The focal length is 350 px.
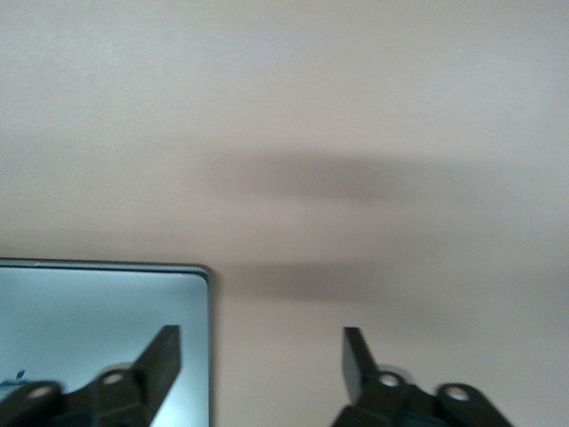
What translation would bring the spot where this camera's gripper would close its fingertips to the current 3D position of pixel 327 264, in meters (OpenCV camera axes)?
(0.043, -0.020, 0.111)

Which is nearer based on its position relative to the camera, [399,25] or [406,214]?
[399,25]

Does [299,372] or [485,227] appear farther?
[299,372]

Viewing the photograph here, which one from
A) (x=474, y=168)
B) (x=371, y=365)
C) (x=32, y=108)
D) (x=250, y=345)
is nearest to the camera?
(x=371, y=365)

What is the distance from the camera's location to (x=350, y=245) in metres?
0.271

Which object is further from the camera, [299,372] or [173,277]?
[299,372]

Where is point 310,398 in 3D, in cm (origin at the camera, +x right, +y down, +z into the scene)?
(2.2, 16.8, 31.2)

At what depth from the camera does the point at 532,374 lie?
32.3 cm

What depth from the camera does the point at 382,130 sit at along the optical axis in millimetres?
247

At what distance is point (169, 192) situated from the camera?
249 millimetres

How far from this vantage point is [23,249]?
0.253m

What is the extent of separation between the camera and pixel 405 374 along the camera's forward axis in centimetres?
31.1

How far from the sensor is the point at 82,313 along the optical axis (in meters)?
0.265

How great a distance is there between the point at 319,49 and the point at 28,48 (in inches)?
7.37

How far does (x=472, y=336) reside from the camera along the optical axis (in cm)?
30.5

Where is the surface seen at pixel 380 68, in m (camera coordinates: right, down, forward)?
(0.064, -0.100, 0.235)

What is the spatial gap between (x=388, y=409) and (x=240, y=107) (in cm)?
20.0

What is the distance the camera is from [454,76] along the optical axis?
240 mm

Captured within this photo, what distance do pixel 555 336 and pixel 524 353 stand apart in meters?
0.031

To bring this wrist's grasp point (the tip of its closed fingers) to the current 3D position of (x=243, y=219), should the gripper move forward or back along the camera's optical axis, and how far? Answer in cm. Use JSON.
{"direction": "forward", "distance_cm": 9.5}

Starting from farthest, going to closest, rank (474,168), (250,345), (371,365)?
(250,345)
(474,168)
(371,365)

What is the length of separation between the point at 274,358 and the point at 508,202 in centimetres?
23.1

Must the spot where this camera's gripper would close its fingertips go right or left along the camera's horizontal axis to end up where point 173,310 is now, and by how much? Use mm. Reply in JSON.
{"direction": "left", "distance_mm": 78}

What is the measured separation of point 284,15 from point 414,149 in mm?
129

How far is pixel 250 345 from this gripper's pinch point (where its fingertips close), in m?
0.138

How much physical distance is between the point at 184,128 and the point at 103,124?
55 millimetres

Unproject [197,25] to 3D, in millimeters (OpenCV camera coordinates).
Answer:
(-57, -122, 220)
